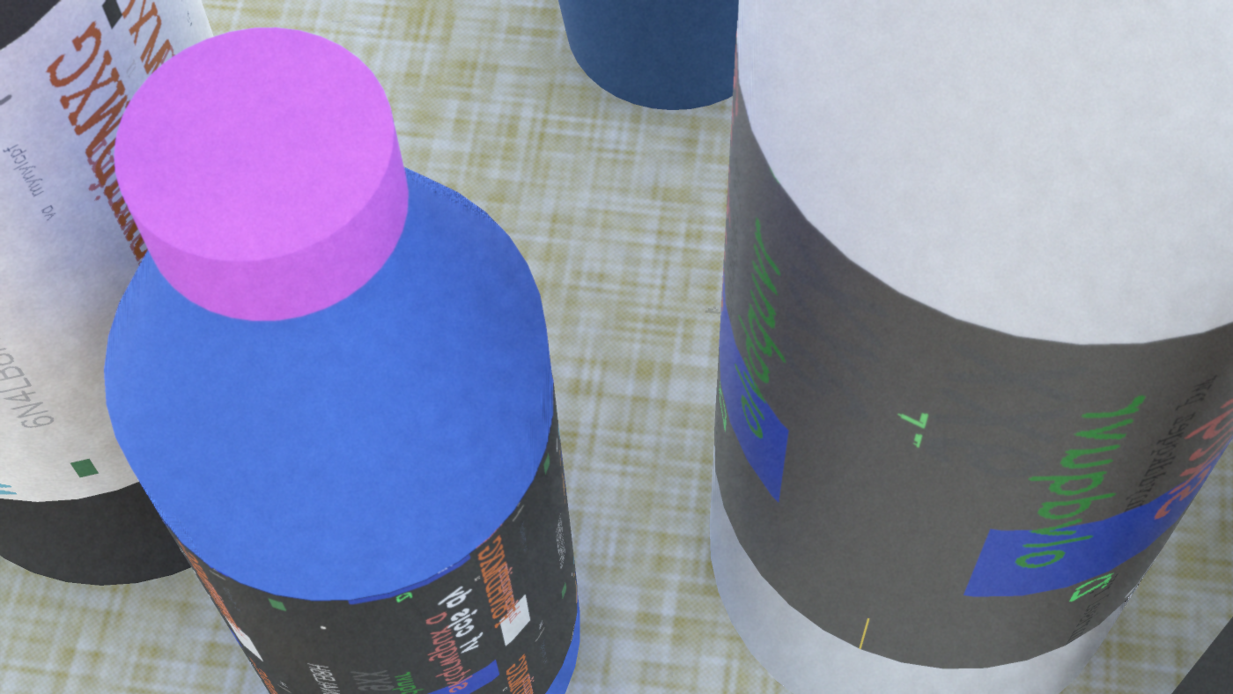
Input: Work out how far the bottle @ (337, 384) is from the camera's viewpoint. Give it in mm. Roughly is fine. Leave out the unit.
Output: 218
Input: What distance separates pixel (385, 610) from the bottle @ (337, 384), in mm? Roughly is fine. Leave out the unit.
Output: 46
Input: Tell me the distance from the viewpoint to pixel (1221, 357). Give it in mm. Roughly is fine. Leave out the unit.
Output: 209
Input: Can you tell how far pixel (62, 398) is from the camera, in mm? Roughly is fine. Leave out the unit.
Output: 284
Input: If I'm looking through this camera, how far away is pixel (25, 205), in mm? Roughly is fine. Leave out the unit.
Output: 244
